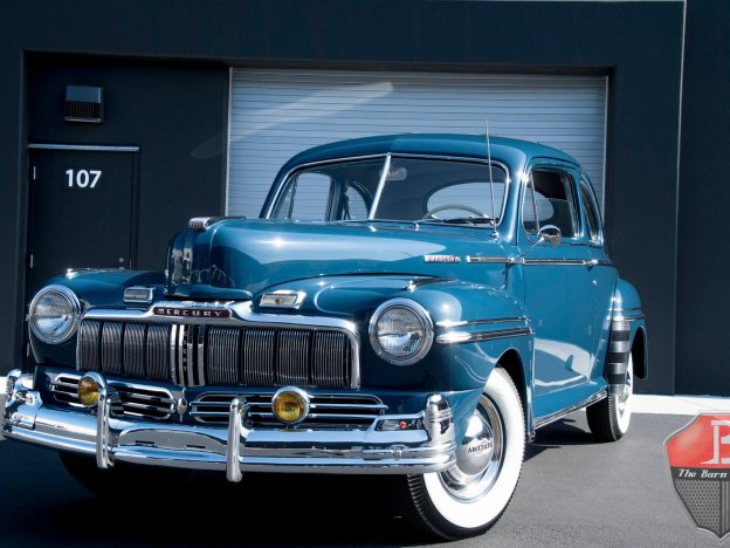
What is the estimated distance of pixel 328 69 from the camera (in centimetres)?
989

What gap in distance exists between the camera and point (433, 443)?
3.47m

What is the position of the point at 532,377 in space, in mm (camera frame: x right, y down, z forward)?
(768, 473, 4467)

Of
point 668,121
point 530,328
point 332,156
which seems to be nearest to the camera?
point 530,328

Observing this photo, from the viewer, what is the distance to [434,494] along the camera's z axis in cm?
374

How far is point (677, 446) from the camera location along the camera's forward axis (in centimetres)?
336

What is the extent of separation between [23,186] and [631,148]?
233 inches

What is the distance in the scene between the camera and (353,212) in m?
5.11

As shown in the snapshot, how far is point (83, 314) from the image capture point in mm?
4110

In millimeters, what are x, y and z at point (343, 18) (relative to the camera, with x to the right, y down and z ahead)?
(-211, -2491, 9533)

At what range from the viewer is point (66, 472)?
17.3 ft

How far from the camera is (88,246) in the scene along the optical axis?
977 cm

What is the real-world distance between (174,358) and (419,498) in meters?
1.08

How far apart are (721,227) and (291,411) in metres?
6.99

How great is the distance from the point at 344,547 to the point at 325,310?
3.08 feet

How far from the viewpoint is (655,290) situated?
9262 millimetres

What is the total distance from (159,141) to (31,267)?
1.80 metres

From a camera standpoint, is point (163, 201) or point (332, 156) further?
point (163, 201)

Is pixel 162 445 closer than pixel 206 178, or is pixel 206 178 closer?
pixel 162 445

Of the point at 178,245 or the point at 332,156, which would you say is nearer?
the point at 178,245

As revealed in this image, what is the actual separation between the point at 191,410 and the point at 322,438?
57cm

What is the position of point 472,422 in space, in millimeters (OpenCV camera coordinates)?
(437, 604, 3991)

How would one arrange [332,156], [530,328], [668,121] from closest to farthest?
[530,328] < [332,156] < [668,121]
